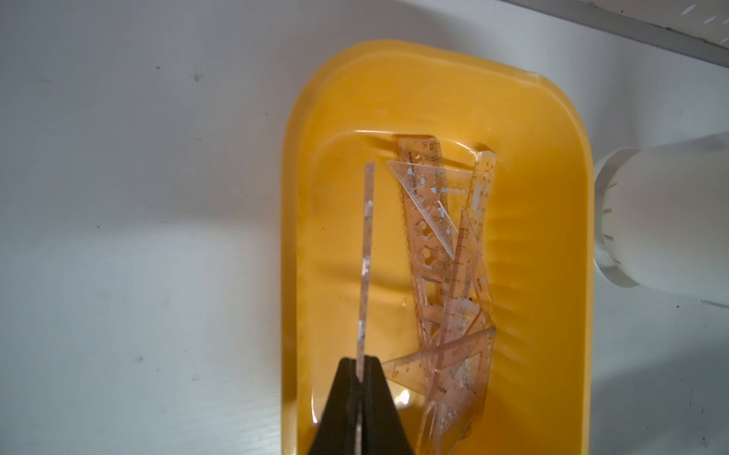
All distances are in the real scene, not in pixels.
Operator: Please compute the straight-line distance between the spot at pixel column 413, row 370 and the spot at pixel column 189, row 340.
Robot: About 14.3 centimeters apart.
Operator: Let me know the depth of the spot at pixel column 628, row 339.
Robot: Looks like 26.3 centimeters.
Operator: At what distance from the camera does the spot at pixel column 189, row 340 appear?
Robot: Looks like 14.1 centimeters.
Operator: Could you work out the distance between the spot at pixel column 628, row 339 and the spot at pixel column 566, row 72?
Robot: 25.9 centimeters or so.
